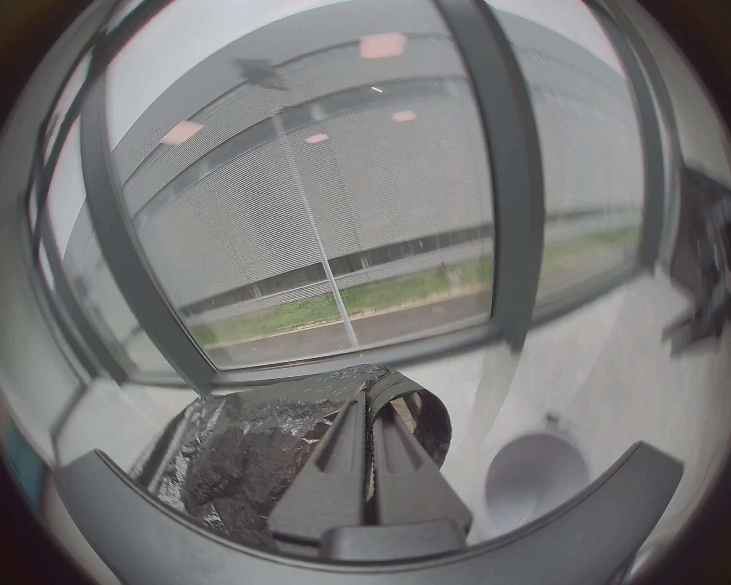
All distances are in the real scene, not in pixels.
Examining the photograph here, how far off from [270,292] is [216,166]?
1.720 feet

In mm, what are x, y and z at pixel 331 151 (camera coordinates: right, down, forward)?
(-104, -444, 532)

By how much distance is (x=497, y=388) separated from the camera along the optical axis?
0.561 metres

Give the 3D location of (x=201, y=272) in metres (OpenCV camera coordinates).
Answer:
(-0.680, -0.087, 0.677)

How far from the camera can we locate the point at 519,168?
1.304 ft

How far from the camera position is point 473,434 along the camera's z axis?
46.3 cm

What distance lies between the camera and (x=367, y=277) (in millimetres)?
695

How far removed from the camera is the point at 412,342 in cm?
80.7

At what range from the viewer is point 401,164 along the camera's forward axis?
53.9 centimetres

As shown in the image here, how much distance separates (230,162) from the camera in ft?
1.732

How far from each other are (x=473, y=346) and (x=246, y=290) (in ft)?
3.081

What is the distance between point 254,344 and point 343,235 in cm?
64.7

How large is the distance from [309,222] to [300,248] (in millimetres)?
93

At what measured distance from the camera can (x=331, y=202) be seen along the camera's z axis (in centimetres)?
57.8

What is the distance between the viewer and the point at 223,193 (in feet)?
1.859

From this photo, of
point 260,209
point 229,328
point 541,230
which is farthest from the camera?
point 229,328

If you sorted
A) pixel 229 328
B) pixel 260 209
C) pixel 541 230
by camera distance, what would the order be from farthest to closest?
1. pixel 229 328
2. pixel 260 209
3. pixel 541 230

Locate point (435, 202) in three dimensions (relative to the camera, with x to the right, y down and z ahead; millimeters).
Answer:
(225, -290, 580)

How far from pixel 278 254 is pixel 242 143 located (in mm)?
421

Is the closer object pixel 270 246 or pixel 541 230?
pixel 541 230

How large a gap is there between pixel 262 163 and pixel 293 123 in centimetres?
17.0

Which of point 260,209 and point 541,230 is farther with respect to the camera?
point 260,209

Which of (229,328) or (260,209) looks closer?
(260,209)
